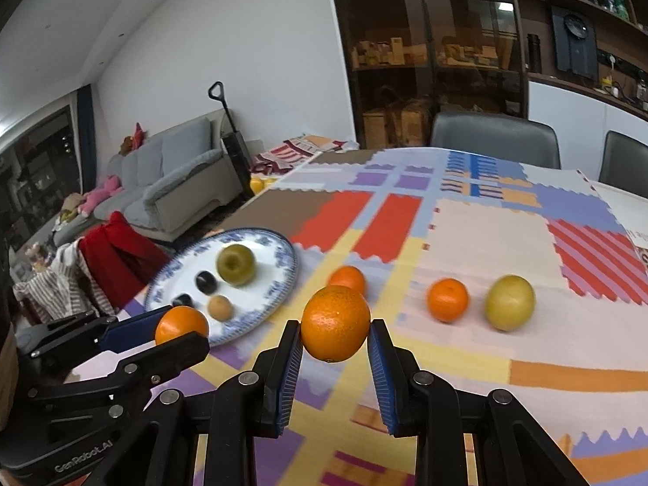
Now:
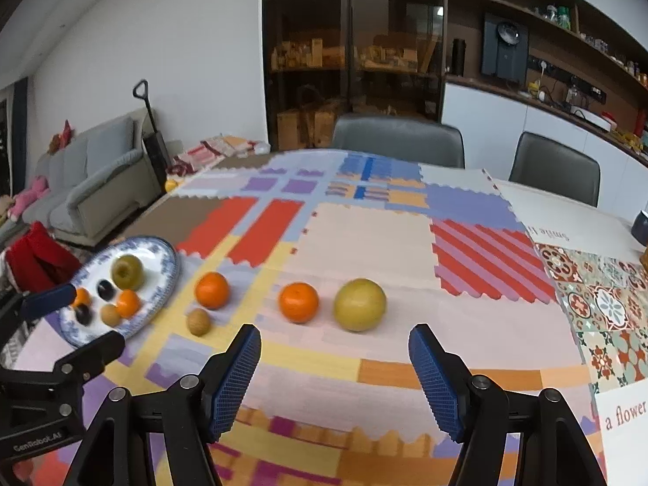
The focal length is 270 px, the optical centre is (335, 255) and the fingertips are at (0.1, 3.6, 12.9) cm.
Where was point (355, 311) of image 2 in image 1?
[512, 309]
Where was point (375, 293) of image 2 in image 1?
[528, 290]
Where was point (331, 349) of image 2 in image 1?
[482, 350]
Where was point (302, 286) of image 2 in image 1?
[453, 282]
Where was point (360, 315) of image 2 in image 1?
[516, 313]
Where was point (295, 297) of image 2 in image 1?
[449, 294]
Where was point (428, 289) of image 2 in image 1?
[558, 289]
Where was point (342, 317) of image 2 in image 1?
[496, 315]
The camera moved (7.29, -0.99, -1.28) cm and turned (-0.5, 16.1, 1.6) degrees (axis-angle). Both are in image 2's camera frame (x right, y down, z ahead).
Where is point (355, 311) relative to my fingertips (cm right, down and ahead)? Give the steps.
In image 1: (512, 309)
Lens distortion: too large to triangulate
Depth by eye ≈ 23.4 cm
Right of the camera ≈ 1.8 cm
Down from the camera ≈ 5.0 cm
Offset = (right, down, depth) − fingertips = (1.8, 5.0, 23.4) − (0.1, 3.6, 12.9) = (1.7, 1.4, 10.5) cm
Would closing now pinch that exact spot? no
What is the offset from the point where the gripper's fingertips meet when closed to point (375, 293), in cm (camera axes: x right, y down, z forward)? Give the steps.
In image 1: (528, 290)
Lens distortion: too large to triangulate
Depth by eye ≈ 24.0 cm
Right of the camera = (x − centre x) × depth / focal length = (375 − 335) × 24.0 / 270 = 3.6 cm
Down from the camera = (y − centre y) × depth / focal length = (293 − 255) × 24.0 / 270 = 3.4 cm
Offset = (right, down, depth) − fingertips = (3.6, 3.4, 24.0) − (0.1, 3.6, 12.9) = (3.5, -0.2, 11.1) cm
Would closing now pinch that exact spot? no
